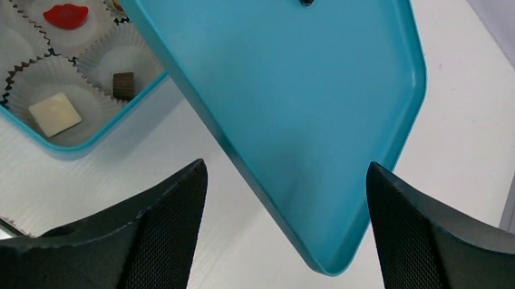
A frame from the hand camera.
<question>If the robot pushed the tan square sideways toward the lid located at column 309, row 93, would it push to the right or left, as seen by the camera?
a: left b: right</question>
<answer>b</answer>
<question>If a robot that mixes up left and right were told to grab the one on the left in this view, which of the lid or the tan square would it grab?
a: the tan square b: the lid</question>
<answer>b</answer>
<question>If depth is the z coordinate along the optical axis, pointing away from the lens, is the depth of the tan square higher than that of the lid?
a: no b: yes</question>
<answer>b</answer>
